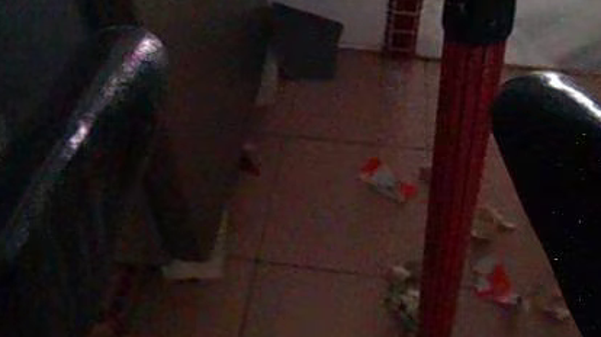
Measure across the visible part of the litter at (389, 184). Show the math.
Actual size ≈ 10.6 cm
Opposite edges: (363, 164), (409, 200)
Size in pixels = √((409 - 363)² + (200 - 164)²) = 58 px
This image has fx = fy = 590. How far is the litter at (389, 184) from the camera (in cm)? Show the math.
Distance from the camera = focal length · actual size / size in pixels = 590 · 10.6 / 58 = 107.8 cm
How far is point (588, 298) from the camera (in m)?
0.08
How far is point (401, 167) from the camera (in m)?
1.11
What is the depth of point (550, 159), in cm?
8.9
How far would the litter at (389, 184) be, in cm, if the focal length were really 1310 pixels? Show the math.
Distance from the camera = focal length · actual size / size in pixels = 1310 · 10.6 / 58 = 239.4 cm
